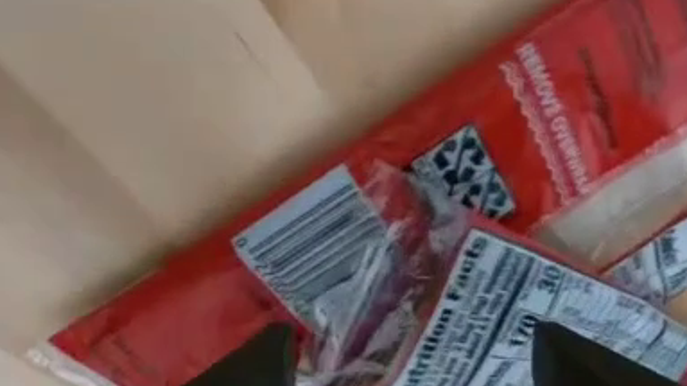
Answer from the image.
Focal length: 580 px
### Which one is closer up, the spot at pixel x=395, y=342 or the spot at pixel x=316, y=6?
The spot at pixel x=316, y=6

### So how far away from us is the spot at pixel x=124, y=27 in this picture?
11.4 cm

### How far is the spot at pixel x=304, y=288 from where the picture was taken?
13.8 cm

